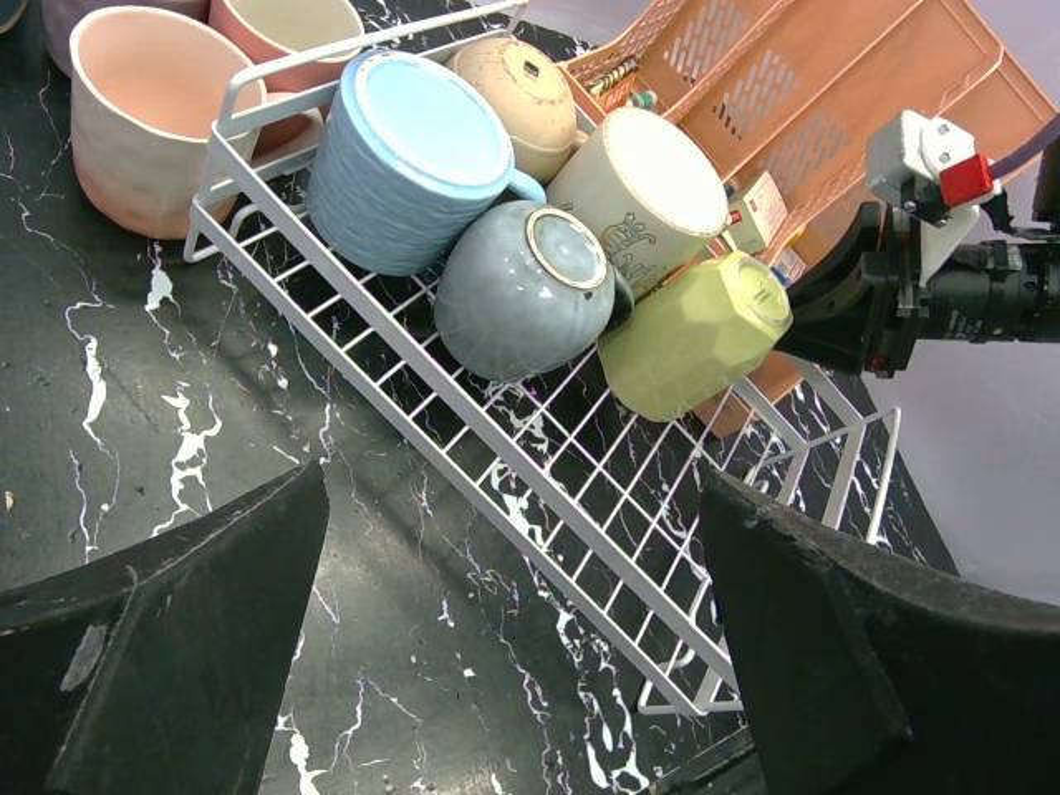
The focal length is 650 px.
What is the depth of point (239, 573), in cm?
10.4
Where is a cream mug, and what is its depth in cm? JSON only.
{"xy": [153, 70], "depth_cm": 34.6}
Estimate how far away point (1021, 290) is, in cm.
34.8
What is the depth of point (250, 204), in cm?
40.6
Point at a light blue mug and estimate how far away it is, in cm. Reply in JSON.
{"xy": [418, 156], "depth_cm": 32.4}
